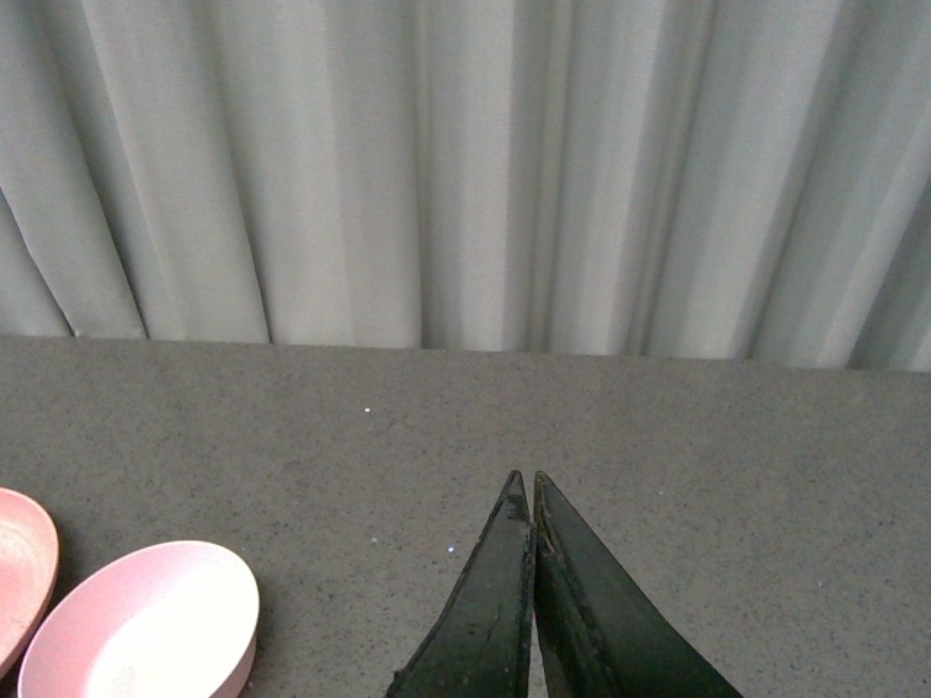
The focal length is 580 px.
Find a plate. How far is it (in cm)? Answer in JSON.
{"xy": [160, 624], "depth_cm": 36.9}
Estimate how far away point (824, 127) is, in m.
0.557
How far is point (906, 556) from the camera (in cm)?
42.8
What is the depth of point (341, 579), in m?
0.406
